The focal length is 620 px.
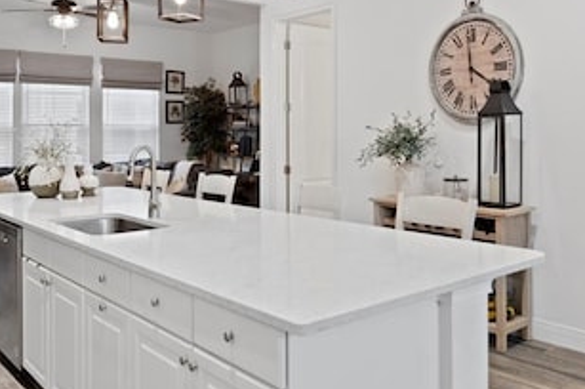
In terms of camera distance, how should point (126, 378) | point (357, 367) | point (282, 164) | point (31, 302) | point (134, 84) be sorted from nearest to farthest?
point (357, 367) < point (126, 378) < point (31, 302) < point (282, 164) < point (134, 84)

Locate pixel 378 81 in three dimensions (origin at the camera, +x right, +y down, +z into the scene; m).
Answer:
(0.66, -0.86, 4.60)

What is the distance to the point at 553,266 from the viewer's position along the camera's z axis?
3.67 metres

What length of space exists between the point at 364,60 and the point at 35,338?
2.94 meters

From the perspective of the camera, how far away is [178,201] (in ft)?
12.9

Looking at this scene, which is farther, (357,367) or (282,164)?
(282,164)

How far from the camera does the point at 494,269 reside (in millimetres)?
1961

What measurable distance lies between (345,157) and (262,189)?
117cm

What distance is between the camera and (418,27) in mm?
4287

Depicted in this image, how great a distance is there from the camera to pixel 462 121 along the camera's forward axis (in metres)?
4.03

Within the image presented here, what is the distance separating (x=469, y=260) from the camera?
2077 millimetres

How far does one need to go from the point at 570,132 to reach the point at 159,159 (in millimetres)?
6456

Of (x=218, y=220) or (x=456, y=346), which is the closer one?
(x=456, y=346)

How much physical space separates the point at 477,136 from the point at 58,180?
2.71 metres

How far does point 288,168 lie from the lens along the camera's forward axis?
5639 millimetres

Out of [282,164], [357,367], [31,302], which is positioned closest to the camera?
[357,367]

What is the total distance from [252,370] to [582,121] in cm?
269

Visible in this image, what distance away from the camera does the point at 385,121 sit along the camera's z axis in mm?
4563

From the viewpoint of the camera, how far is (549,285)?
3703 mm

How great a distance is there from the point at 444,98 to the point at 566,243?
1.22 meters

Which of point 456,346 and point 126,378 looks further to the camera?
point 126,378

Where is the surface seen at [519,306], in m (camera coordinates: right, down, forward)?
(1.41, 0.68, 3.84)

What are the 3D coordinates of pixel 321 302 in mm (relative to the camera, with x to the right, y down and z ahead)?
(77, 269, 1605)
